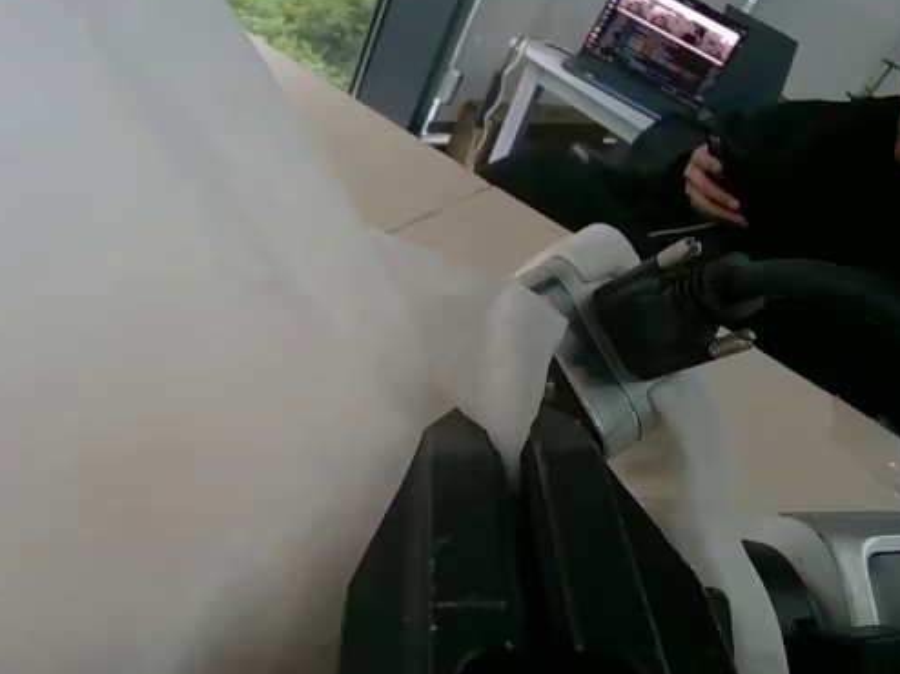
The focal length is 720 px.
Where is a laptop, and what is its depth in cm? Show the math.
Location: (656, 50)
Endpoints: (600, 17), (717, 81)
Apparent span = √((717 - 600)² + (81 - 17)²) = 133 px
Actual span ≈ 26.8 cm
Depth = focal length · actual span / apparent span = 720 · 26.8 / 133 = 145.1 cm
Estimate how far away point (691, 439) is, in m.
0.14
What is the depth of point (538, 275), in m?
0.13
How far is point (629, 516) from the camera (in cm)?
6.9
